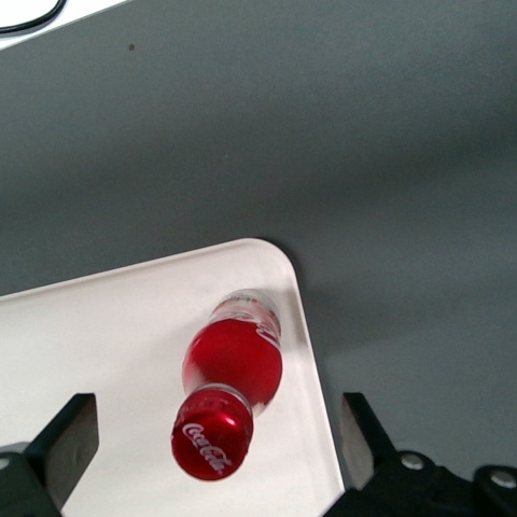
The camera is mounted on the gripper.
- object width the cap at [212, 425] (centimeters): 3
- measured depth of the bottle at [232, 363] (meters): 0.19
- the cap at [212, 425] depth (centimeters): 15
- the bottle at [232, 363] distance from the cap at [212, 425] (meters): 0.05
